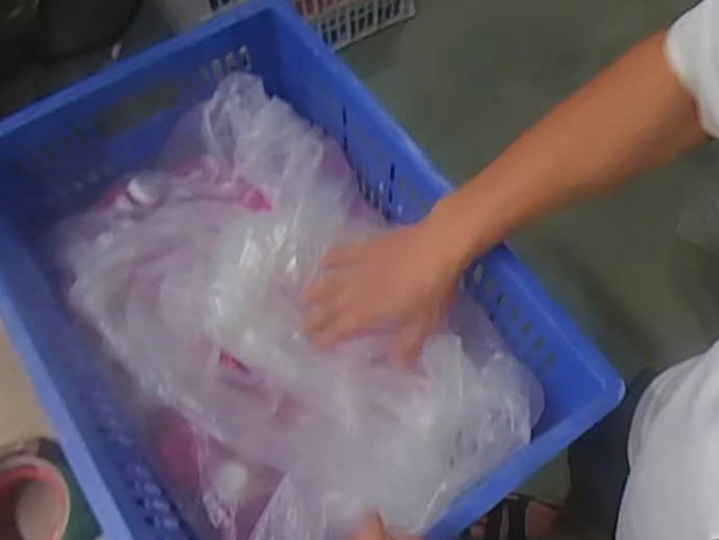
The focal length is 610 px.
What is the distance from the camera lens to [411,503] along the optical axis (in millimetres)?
468

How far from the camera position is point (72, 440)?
0.443 metres

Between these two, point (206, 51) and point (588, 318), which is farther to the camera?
point (588, 318)

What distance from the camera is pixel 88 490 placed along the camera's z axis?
1.398ft

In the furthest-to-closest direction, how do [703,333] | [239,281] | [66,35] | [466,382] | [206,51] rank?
[66,35], [703,333], [206,51], [239,281], [466,382]

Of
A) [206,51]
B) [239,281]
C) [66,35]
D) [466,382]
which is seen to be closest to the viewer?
[466,382]

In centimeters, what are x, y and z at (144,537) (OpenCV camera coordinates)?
(-15.1, 18.8, 43.0)

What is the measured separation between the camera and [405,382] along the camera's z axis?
572mm

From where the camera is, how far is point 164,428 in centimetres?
56.1

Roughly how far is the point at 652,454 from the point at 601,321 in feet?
3.637

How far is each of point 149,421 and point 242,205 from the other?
22.0cm

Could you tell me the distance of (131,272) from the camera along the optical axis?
0.581m

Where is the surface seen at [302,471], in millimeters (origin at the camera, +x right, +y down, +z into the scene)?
(-48, 171, 512)

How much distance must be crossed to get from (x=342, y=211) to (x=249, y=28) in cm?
20.7

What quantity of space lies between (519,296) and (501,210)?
0.286ft

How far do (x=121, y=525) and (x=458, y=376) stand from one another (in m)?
0.263

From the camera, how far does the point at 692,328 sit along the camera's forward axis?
137.8 centimetres

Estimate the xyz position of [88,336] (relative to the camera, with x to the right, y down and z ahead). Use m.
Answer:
(-0.255, 0.064, 0.588)

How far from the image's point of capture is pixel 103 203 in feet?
2.122

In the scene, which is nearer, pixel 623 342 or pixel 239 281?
pixel 239 281

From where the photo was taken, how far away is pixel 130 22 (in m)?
1.841

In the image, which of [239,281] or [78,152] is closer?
[239,281]

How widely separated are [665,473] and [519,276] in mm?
179
